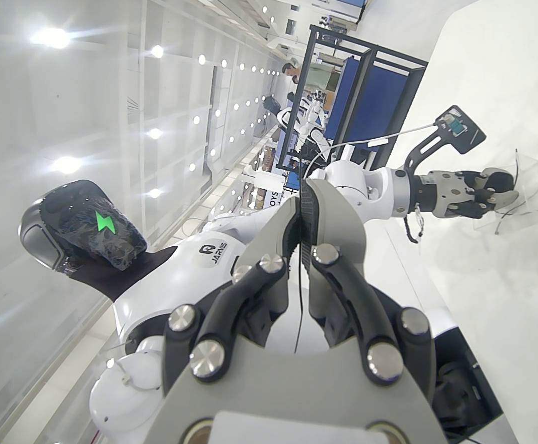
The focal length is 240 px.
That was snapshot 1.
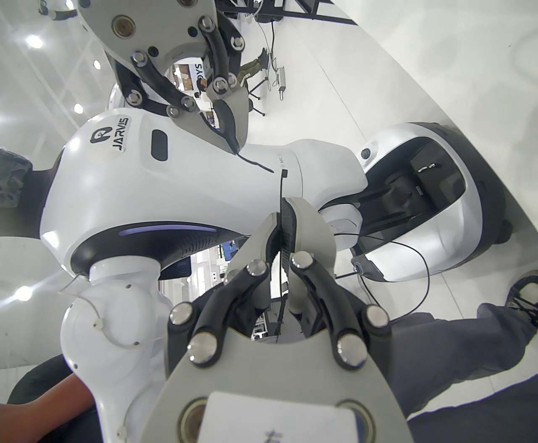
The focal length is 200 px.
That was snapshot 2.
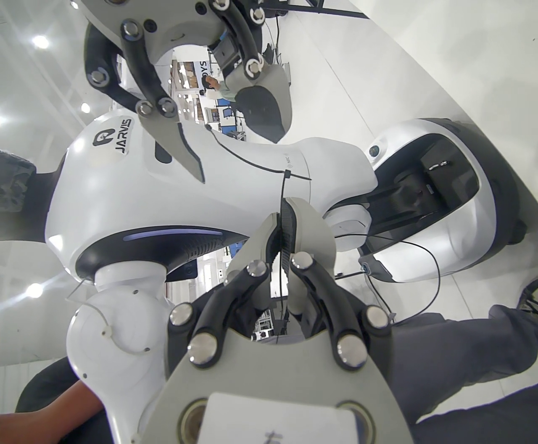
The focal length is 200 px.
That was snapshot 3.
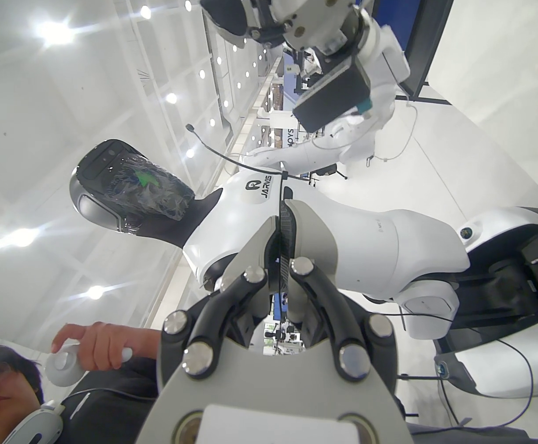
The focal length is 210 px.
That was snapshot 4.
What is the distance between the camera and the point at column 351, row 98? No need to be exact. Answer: About 0.2 meters
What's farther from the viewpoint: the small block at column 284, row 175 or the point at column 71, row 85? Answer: The point at column 71, row 85
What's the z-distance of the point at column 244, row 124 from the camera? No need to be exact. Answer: About 6.2 meters
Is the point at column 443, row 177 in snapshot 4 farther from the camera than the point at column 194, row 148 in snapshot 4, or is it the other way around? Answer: The point at column 194, row 148 in snapshot 4
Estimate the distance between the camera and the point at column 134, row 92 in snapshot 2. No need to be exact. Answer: About 0.1 meters
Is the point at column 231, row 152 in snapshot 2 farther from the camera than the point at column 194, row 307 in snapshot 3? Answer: Yes
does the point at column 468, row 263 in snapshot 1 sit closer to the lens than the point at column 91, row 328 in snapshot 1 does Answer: Yes
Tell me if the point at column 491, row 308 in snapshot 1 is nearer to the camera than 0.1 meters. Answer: No
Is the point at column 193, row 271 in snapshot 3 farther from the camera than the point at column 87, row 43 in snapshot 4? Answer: No
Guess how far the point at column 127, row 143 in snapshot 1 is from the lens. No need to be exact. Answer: About 3.7 meters
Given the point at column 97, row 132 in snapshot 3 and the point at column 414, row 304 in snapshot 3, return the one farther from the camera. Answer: The point at column 414, row 304 in snapshot 3
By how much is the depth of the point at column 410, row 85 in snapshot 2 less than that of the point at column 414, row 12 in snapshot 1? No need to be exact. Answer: 1.5 meters
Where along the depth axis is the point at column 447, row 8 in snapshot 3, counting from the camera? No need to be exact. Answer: About 0.2 meters
